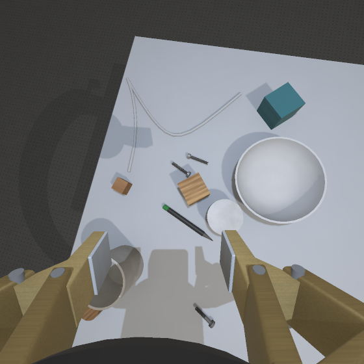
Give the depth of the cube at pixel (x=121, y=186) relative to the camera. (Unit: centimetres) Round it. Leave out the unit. 34
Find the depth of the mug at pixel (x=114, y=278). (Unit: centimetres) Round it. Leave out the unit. 34
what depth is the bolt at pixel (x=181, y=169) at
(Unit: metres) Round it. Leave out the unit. 0.35
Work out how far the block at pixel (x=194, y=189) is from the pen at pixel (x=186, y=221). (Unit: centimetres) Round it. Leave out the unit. 6
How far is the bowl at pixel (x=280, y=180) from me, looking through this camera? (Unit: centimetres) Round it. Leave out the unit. 34
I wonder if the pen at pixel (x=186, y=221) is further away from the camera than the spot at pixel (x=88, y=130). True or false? False
